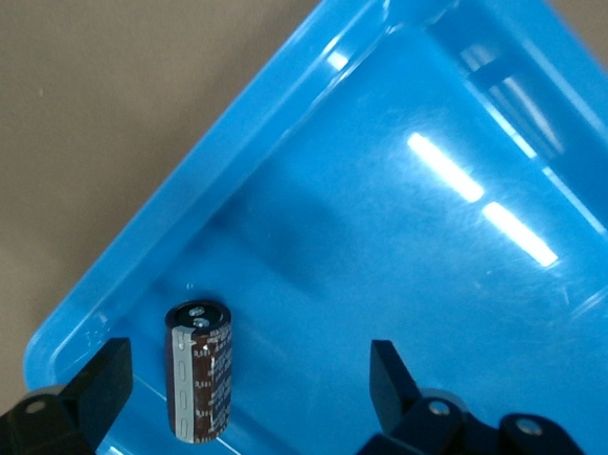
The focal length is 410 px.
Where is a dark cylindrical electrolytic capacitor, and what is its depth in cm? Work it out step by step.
Position in the image: (200, 370)
Endpoints: (166, 372), (231, 371)
Size in pixels = sqrt((231 - 166)^2 + (372 - 371)^2) = 65 px
Actual size ≈ 3.0 cm
Distance = focal length * actual size / size in pixels = 410 * 3.0 / 65 = 18.9 cm
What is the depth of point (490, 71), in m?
0.154
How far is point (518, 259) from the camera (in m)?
0.185
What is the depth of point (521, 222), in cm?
18.0
